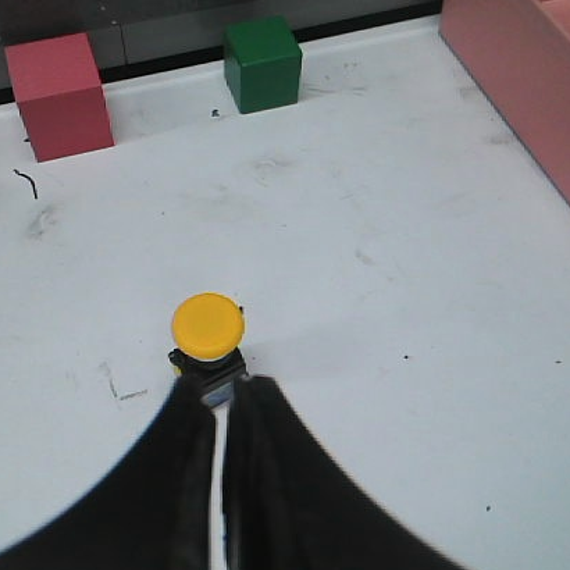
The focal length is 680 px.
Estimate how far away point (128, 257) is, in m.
0.46
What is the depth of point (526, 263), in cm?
45.7
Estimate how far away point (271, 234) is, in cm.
47.4
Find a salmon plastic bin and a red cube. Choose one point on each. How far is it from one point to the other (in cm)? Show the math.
Salmon plastic bin: at (569, 49), depth ≈ 43.4 cm
Red cube: at (56, 81), depth ≈ 47.3 cm
Offset in the image plane ≈ 33.4 cm
Depth offset = 47.3 − 43.4 = 3.9 cm
Straight-line distance = √(offset in the image plane² + depth offset²) = √(33.4² + 3.9²) = 33.6 cm
